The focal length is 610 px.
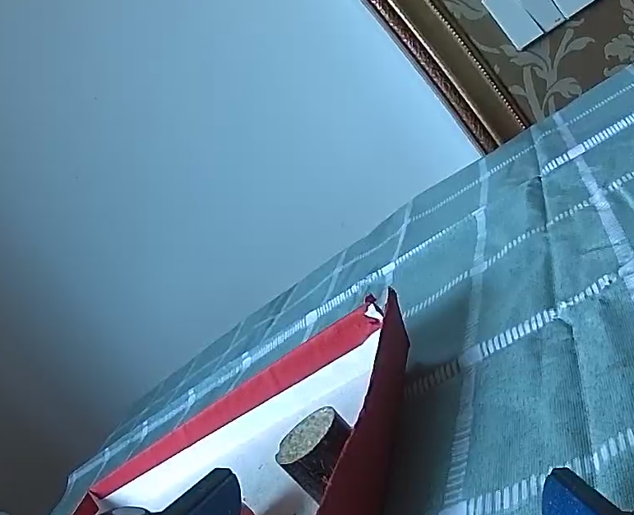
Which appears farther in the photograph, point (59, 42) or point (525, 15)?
point (59, 42)

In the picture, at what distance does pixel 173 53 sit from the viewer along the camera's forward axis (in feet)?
2.925

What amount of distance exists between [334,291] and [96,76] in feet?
1.937

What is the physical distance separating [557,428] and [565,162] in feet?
0.919

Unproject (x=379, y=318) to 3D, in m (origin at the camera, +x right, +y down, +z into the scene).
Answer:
(0.035, 0.034, 0.341)

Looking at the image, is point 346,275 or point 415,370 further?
point 346,275

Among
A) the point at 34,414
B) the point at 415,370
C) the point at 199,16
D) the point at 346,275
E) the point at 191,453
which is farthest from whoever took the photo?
the point at 34,414

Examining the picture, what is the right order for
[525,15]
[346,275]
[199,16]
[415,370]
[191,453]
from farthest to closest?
[199,16]
[525,15]
[346,275]
[191,453]
[415,370]

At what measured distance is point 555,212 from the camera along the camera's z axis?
36.1 centimetres

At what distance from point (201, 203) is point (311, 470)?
0.746 metres

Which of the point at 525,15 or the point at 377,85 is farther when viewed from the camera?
the point at 377,85

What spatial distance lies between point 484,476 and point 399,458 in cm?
5.8

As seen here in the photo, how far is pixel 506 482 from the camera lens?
0.627 ft

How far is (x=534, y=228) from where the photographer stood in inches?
14.22

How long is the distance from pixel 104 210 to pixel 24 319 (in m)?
0.262

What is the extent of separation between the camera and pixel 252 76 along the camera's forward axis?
0.892m

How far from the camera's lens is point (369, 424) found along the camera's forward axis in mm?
245

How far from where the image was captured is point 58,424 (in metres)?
1.060

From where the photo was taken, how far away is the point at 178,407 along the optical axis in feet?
2.112

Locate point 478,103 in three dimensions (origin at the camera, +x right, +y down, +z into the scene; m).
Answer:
(0.212, -0.213, 0.799)

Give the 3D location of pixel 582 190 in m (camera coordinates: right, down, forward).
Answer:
(0.163, -0.045, 0.357)

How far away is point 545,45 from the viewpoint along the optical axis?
780 millimetres

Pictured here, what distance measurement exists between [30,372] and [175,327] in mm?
314
